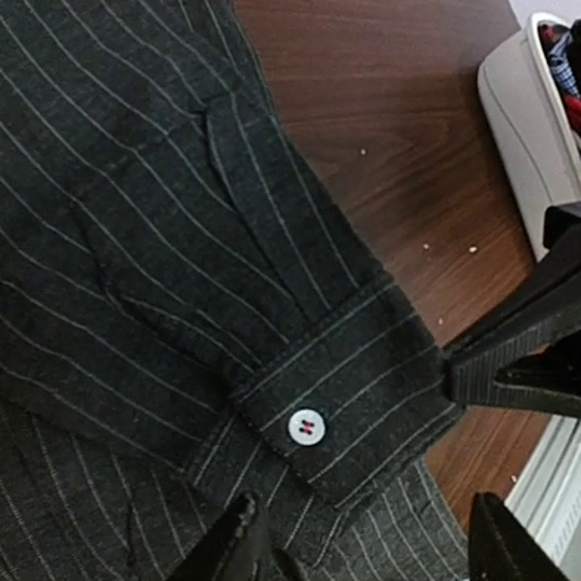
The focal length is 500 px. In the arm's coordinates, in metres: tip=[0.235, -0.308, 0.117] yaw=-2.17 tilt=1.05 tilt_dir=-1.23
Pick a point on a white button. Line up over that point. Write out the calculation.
White button: at (305, 426)
Going straight down, the gripper lands at: (168, 471)
Offset right in the picture ≈ 0.023 m
Offset up in the picture ≈ 0.019 m
Picture right, in the arm's axes = (cos(yaw), sin(yaw)) = (cos(-2.17), sin(-2.17)) = (-0.564, -0.826)
Picture up, in the arm's axes = (-sin(yaw), cos(yaw)) = (0.826, -0.564)
Move = offset right * picture right + offset up * picture up = 0.023 * (-0.564, -0.826) + 0.019 * (0.826, -0.564) = (0.003, -0.030) m
New position = tip + move = (0.235, -0.308) + (0.003, -0.030) = (0.238, -0.338) m
Distance to move = sqrt(0.003^2 + (-0.030)^2) = 0.030 m
Already lined up (within 0.02 m)? 0.030 >= 0.02, so no
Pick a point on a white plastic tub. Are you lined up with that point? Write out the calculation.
White plastic tub: at (528, 112)
Going straight down, the gripper lands at: (168, 471)
Offset right in the picture ≈ 0.255 m
Offset up in the picture ≈ 0.271 m
Picture right, in the arm's axes = (cos(yaw), sin(yaw)) = (cos(-2.17), sin(-2.17)) = (-0.564, -0.826)
Picture up, in the arm's axes = (-sin(yaw), cos(yaw)) = (0.826, -0.564)
Move = offset right * picture right + offset up * picture up = 0.255 * (-0.564, -0.826) + 0.271 * (0.826, -0.564) = (0.080, -0.363) m
New position = tip + move = (0.235, -0.308) + (0.080, -0.363) = (0.315, -0.671) m
Distance to move = sqrt(0.080^2 + (-0.363)^2) = 0.372 m
Lined up (within 0.02 m)? 0.372 >= 0.02, so no
